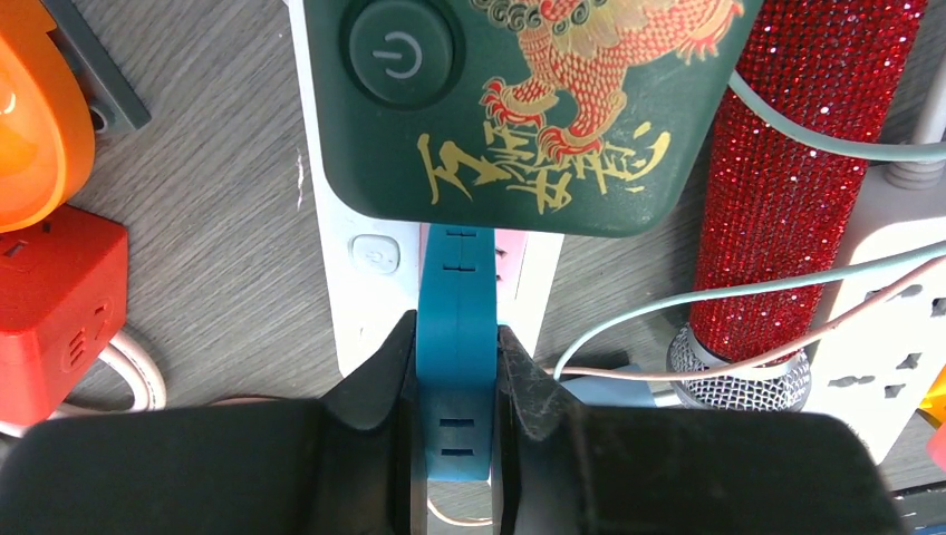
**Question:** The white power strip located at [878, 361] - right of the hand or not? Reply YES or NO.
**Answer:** YES

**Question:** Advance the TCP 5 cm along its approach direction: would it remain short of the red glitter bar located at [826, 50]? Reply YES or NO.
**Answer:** NO

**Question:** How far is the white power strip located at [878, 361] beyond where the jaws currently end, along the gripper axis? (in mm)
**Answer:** 8 mm

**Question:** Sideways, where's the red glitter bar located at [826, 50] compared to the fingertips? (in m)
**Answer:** 0.084 m right

